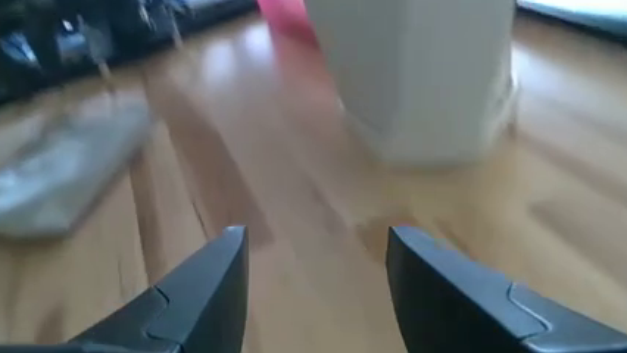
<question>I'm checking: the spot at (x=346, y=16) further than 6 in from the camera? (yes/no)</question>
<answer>yes</answer>
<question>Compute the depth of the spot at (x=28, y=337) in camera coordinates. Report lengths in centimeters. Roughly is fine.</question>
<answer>approximately 28 cm</answer>
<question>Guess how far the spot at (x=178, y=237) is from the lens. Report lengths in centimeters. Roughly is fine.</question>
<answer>approximately 33 cm</answer>
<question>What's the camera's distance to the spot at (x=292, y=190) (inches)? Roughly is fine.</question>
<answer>approximately 14 in</answer>
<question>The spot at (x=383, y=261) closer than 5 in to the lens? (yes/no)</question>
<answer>no</answer>
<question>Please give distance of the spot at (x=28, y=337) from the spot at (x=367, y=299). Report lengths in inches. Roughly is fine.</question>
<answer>approximately 8 in</answer>
